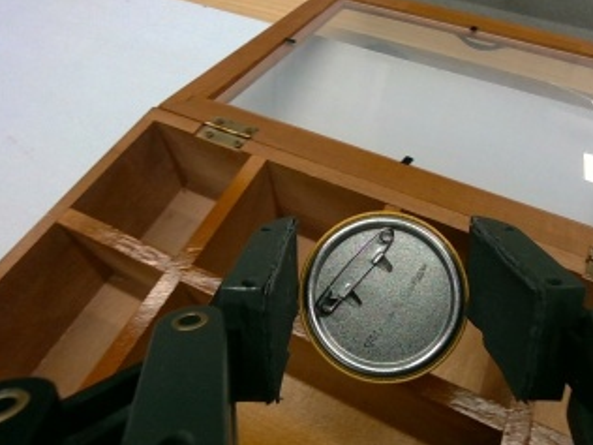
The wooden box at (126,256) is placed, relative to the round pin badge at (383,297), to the left in this shot.
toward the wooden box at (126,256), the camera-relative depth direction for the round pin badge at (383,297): farther
